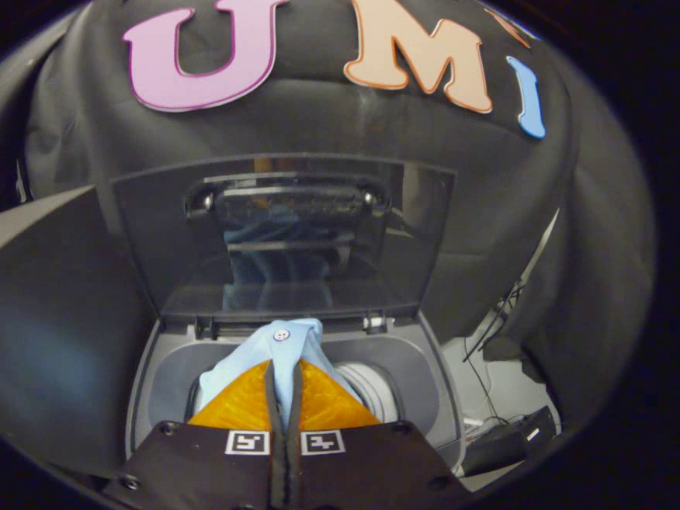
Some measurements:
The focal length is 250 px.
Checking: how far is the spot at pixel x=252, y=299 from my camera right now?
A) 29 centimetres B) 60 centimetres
A) 29 centimetres
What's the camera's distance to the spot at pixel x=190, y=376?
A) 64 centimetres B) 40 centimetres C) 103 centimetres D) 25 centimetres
D) 25 centimetres
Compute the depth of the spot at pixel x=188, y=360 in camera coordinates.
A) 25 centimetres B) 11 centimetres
A) 25 centimetres
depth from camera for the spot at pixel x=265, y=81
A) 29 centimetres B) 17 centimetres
A) 29 centimetres
